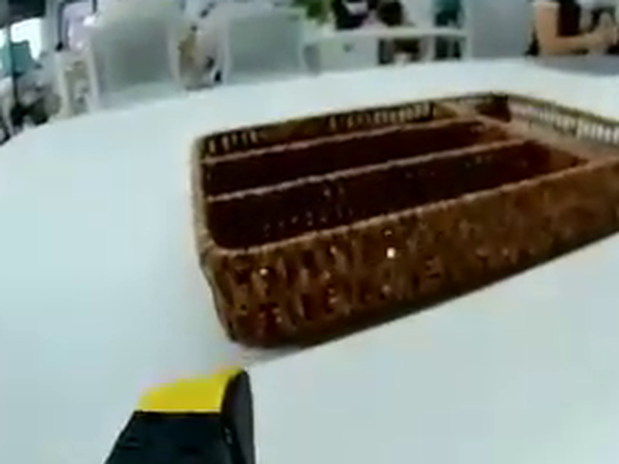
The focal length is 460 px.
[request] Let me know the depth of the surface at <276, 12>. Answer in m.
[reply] Approximately 2.066 m.
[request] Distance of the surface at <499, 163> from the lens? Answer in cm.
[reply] I'd say 31.9 cm.
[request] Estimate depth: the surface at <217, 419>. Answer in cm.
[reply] I'd say 9.2 cm.
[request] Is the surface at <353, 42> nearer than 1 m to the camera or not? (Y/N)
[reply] N.
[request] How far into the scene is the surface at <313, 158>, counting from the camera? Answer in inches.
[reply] Maybe 14.5 in.
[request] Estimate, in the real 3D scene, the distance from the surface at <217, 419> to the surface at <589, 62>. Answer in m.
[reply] About 1.346 m.
